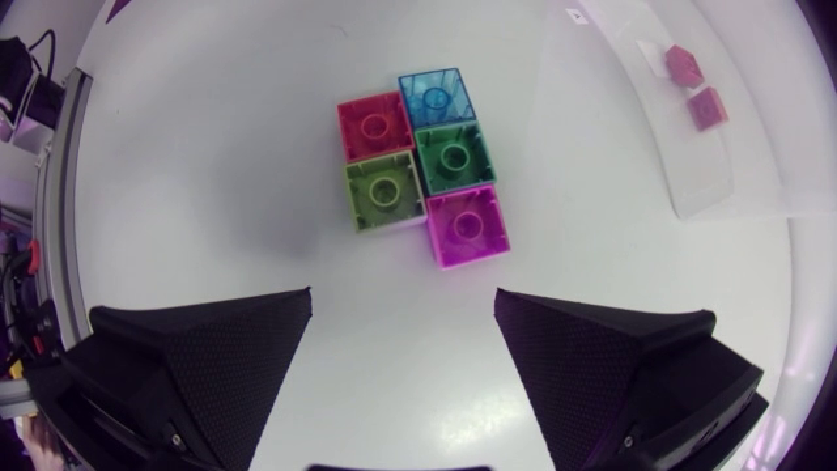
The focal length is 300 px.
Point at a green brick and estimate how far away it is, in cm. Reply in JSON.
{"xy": [458, 169], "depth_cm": 13.1}
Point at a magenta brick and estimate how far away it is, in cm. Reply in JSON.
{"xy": [468, 237], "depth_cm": 12.9}
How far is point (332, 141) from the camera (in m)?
0.156
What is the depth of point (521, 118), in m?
0.157
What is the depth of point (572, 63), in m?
0.164
